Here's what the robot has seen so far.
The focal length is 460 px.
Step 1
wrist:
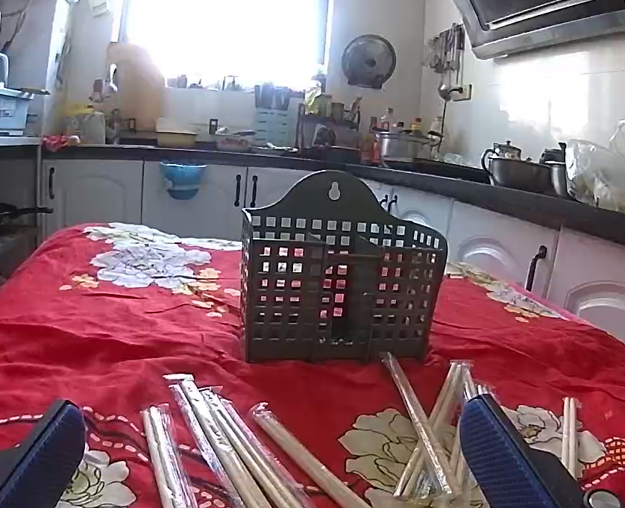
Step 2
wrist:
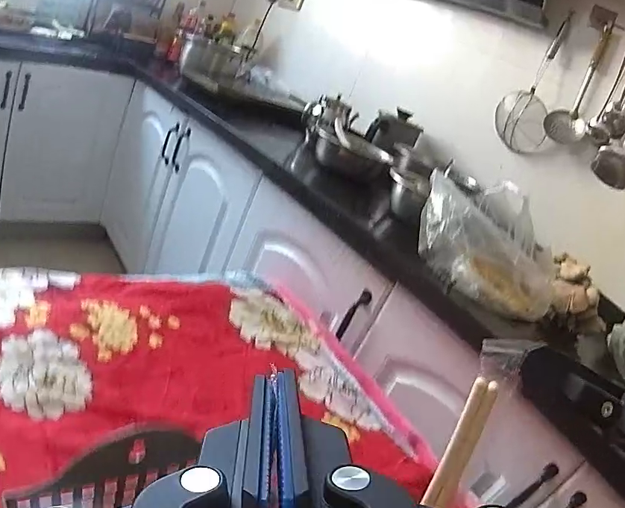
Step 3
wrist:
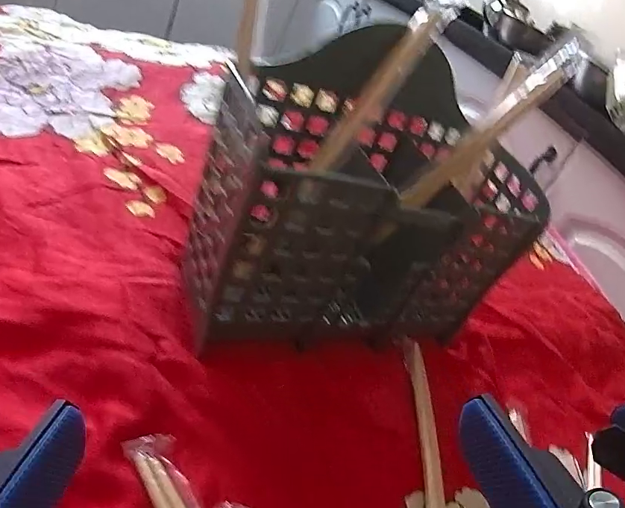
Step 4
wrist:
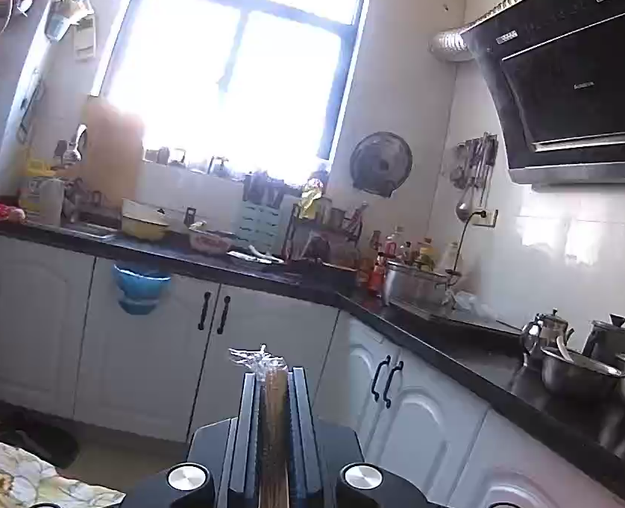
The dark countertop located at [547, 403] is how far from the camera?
It's 66.0 cm away.

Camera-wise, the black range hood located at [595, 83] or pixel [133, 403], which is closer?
The black range hood located at [595, 83], I think.

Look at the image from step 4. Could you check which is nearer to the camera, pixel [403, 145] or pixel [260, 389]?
The closer one is pixel [260, 389].

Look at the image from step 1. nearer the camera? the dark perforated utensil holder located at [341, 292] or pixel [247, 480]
I'd say pixel [247, 480].

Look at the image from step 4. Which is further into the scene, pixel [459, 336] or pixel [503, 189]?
That's pixel [503, 189].

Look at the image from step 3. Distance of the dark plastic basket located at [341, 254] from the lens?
Around 20.6 cm.

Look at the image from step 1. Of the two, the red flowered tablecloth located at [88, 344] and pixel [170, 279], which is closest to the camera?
Closer: the red flowered tablecloth located at [88, 344]

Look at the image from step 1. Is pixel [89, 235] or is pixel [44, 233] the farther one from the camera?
Pixel [44, 233] sits farther back.

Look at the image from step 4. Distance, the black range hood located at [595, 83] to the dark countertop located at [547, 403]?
Around 92.0 cm.

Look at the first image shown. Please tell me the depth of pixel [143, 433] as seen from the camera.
Somewhere near 25.6 cm.

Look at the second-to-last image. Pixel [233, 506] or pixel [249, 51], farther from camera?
Pixel [249, 51] is deeper.

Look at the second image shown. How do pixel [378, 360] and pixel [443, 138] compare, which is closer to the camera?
I'd say pixel [378, 360].

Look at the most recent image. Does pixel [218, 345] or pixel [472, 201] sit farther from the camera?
Farther: pixel [472, 201]

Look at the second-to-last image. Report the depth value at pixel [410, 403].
23.9 cm, roughly.

